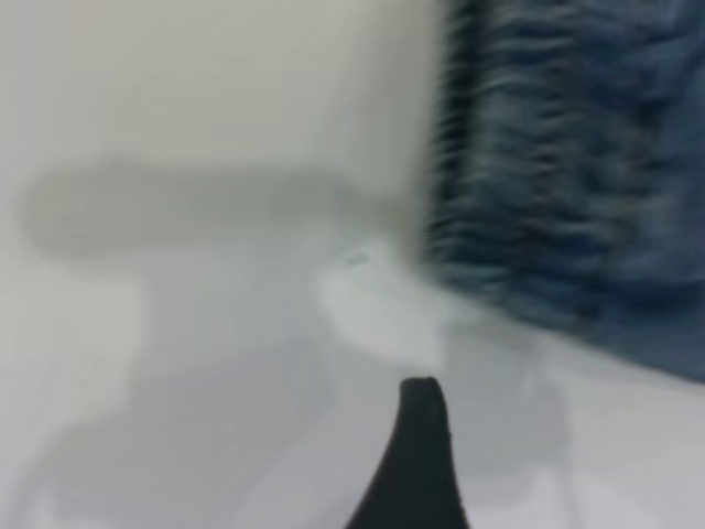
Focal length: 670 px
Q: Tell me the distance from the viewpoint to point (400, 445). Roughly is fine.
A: about 100 millimetres
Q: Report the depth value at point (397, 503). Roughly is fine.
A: about 86 millimetres
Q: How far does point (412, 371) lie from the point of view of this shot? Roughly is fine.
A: about 294 millimetres
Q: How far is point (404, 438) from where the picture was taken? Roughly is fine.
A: about 102 millimetres
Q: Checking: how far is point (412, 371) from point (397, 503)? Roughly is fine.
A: about 210 millimetres
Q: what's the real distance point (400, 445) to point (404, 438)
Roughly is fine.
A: about 2 millimetres
